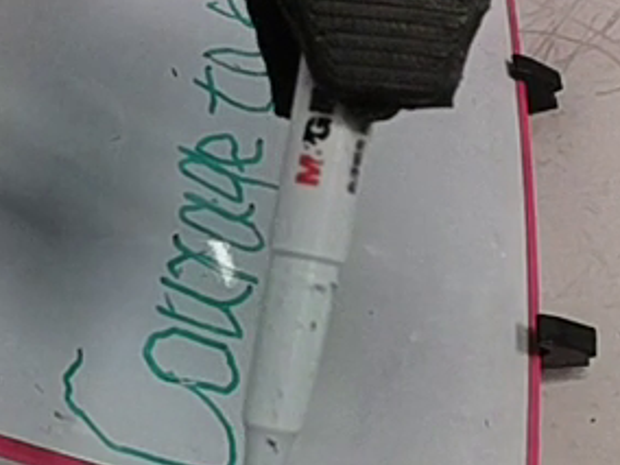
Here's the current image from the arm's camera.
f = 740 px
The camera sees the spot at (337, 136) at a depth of 0.086 m.
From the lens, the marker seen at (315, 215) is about 0.086 m away.
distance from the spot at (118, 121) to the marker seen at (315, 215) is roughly 0.193 m
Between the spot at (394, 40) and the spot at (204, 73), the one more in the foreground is the spot at (394, 40).
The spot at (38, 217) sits 0.232 m from the camera.
